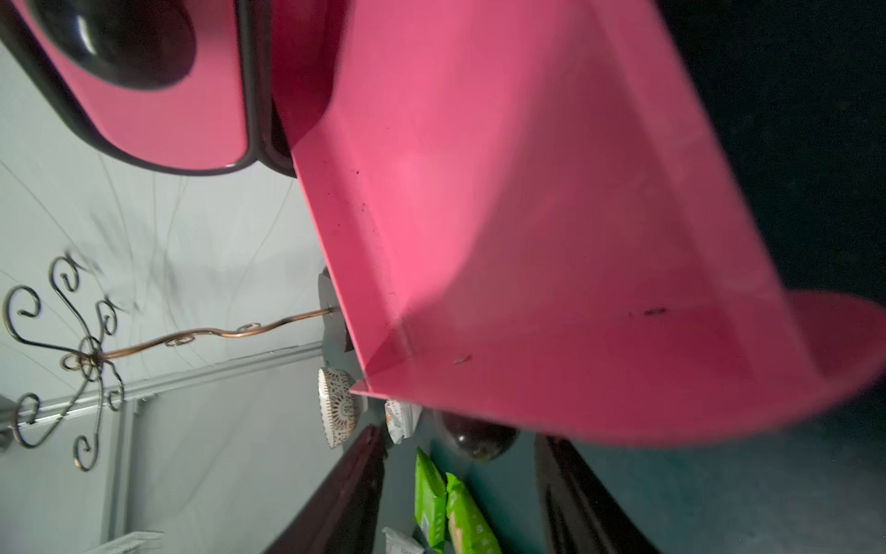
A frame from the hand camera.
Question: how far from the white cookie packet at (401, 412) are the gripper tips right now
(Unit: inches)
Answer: Around 9.5 in to the white cookie packet at (401, 412).

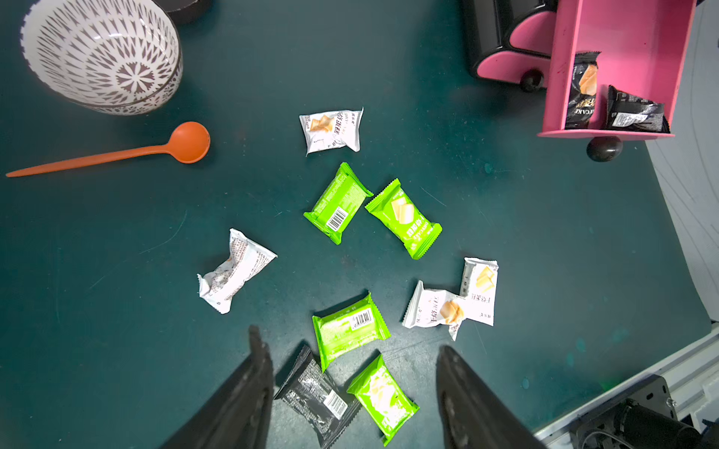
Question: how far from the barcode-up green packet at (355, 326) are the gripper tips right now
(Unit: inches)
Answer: Around 7.5 in to the barcode-up green packet at (355, 326).

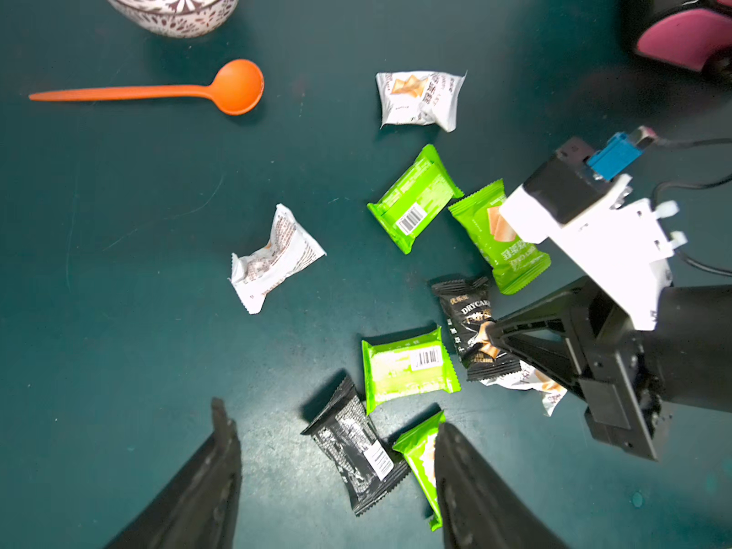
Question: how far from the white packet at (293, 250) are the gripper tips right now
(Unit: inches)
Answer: Around 5.9 in to the white packet at (293, 250).

